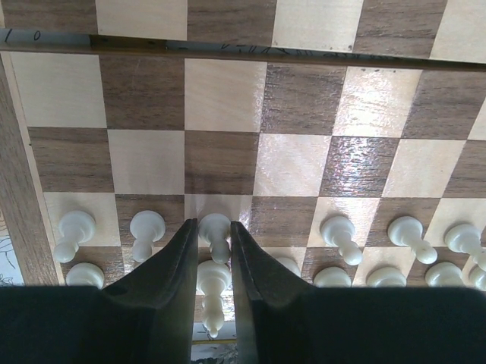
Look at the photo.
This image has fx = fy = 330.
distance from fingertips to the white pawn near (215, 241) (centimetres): 0.7
